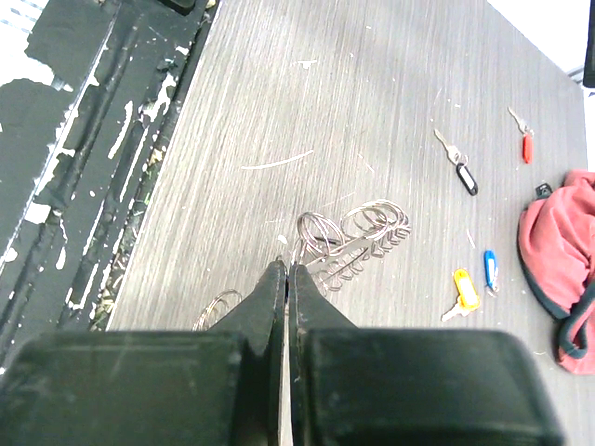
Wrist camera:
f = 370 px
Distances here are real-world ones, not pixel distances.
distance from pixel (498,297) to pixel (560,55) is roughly 58.2 cm
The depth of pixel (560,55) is 73.0 cm.
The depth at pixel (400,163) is 42.0 cm.
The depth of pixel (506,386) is 3.2 cm.
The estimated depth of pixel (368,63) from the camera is 42.7 cm.
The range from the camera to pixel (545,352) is 49.5 cm.
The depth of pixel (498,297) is 46.6 cm.
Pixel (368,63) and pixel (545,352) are 45.1 cm apart.
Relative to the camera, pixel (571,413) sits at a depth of 49.8 cm.
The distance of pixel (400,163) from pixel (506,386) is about 41.2 cm.
